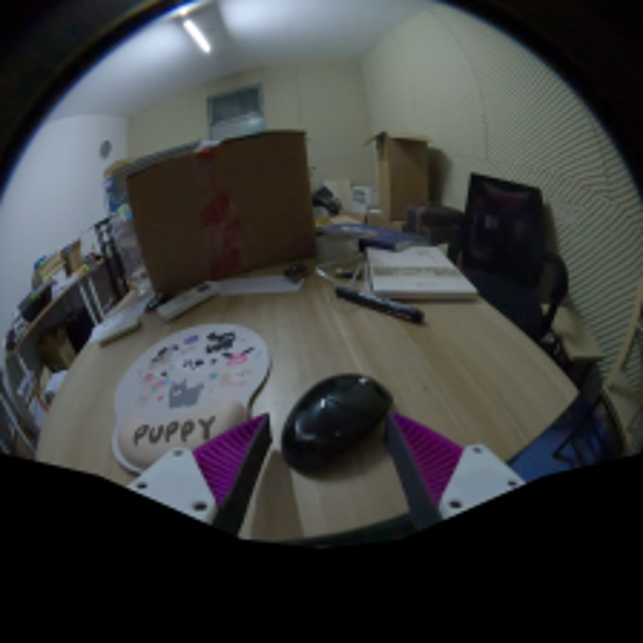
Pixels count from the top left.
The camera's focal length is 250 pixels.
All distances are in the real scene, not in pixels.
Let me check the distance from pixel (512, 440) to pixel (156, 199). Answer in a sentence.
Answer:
Taking depth into account, pixel (512, 440) and pixel (156, 199) are 69.7 cm apart.
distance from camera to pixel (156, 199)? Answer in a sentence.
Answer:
Along the camera's viewing axis, pixel (156, 199) is 40.9 cm out.
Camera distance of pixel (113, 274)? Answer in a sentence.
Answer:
The distance between the camera and pixel (113, 274) comes out to 206.6 cm.
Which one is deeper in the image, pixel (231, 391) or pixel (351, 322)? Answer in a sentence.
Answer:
Checking pixel (351, 322) against pixel (231, 391), the farther from the camera turns out to be pixel (351, 322).
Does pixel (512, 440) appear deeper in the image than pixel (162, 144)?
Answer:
nope
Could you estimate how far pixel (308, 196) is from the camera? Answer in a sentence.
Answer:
From where the picture was taken, pixel (308, 196) is about 52.4 cm away.
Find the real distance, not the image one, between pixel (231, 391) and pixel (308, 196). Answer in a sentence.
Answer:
Going straight from pixel (231, 391) to pixel (308, 196) covers 45.7 cm.
